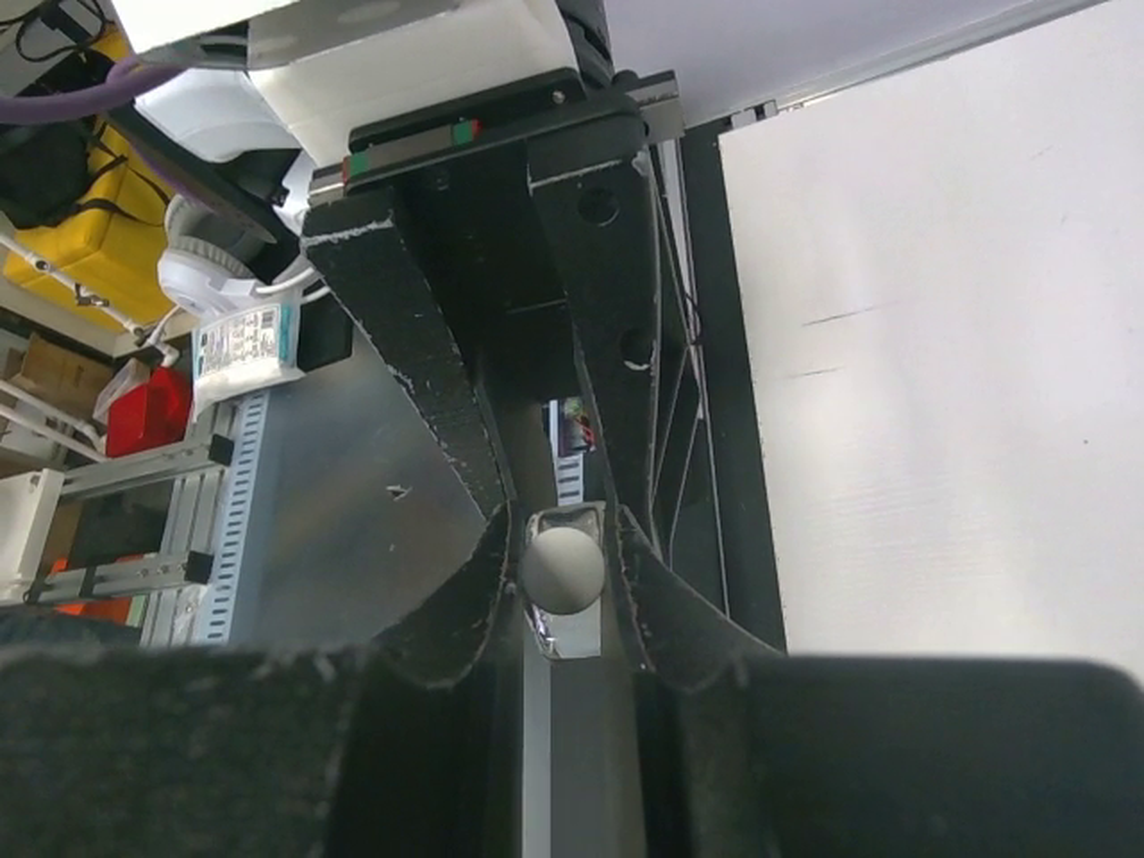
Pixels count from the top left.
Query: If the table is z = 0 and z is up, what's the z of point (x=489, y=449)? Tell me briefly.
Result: Point (x=489, y=449) is 34.1 centimetres above the table.
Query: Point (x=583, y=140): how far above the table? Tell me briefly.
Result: Point (x=583, y=140) is 38.4 centimetres above the table.
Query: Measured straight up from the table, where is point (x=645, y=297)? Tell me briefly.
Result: Measured up from the table, point (x=645, y=297) is at 35.7 centimetres.
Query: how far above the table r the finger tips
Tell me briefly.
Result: The fingertips are 34.0 centimetres off the table.
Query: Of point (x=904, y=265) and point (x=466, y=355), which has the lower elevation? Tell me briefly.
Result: The one that's lower is point (x=904, y=265).
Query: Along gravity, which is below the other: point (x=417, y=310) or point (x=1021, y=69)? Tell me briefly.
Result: Of point (x=417, y=310) and point (x=1021, y=69), point (x=1021, y=69) is lower.
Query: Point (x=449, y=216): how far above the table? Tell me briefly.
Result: Relative to the table, the height of point (x=449, y=216) is 37.8 centimetres.
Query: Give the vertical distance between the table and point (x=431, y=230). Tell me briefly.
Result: Measured up from the table, point (x=431, y=230) is at 37.8 centimetres.
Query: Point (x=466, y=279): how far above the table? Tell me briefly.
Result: Measured up from the table, point (x=466, y=279) is at 36.3 centimetres.
